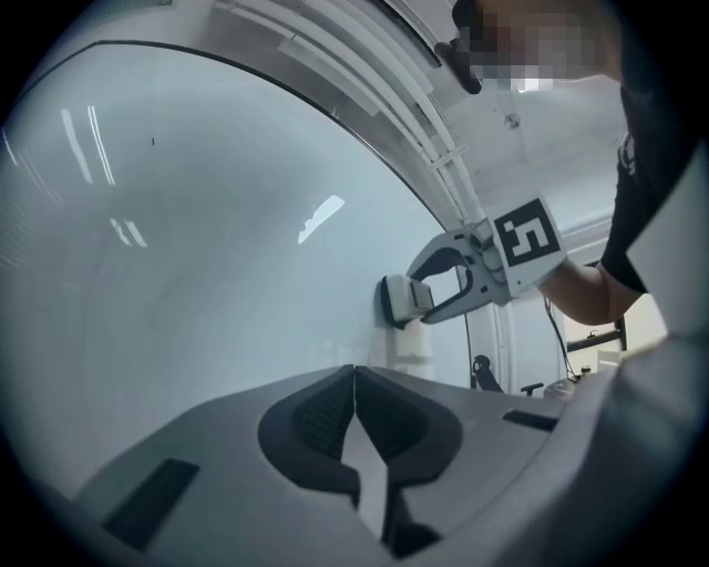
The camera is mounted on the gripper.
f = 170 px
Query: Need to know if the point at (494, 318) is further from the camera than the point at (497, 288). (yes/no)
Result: Yes
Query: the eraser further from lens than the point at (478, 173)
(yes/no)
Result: No
